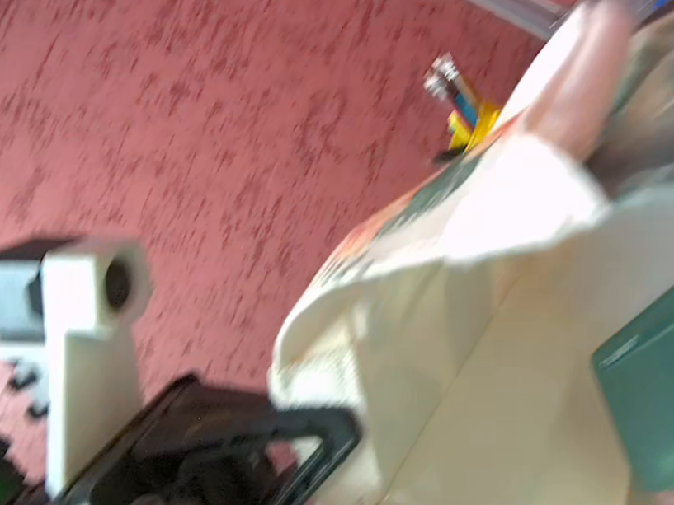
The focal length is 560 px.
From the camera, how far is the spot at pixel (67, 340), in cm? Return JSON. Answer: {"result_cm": 22.5}
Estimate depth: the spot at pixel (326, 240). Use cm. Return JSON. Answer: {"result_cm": 81.1}
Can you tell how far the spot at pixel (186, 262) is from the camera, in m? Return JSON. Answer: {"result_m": 0.789}
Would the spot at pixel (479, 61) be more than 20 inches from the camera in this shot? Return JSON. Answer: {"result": true}
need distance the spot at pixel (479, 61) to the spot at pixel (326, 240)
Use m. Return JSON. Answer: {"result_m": 0.362}
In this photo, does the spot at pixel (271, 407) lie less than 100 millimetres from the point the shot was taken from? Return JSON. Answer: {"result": false}
